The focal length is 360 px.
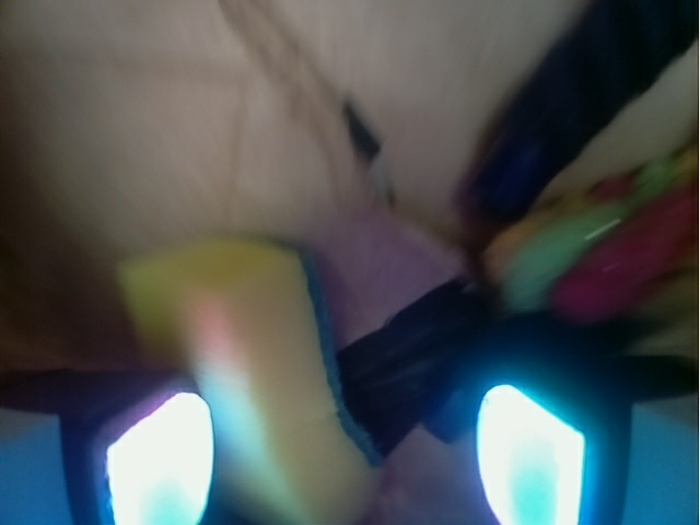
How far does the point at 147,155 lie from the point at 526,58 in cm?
8.8

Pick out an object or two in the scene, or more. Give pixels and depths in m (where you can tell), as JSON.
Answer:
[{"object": "yellow block", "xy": [257, 362], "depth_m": 0.087}, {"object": "twisted rope", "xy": [596, 257]}]

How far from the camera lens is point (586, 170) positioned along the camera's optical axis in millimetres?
79

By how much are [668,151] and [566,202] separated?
2.7 cm

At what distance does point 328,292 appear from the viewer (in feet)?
0.313

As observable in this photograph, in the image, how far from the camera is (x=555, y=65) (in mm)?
72

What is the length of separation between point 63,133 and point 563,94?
0.376ft

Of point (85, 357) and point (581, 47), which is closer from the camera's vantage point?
point (581, 47)

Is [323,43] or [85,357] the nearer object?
[323,43]

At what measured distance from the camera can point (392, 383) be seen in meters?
0.093

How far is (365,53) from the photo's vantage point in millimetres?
74

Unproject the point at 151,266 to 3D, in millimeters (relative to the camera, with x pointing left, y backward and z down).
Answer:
(46, -91, 0)

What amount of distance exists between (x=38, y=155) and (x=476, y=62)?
0.343 feet

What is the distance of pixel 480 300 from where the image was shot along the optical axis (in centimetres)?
9.1

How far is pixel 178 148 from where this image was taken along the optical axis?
0.272ft

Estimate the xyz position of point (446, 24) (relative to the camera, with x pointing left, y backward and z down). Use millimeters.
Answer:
(-24, -71, -50)

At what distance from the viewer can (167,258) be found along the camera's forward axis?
9.1 cm
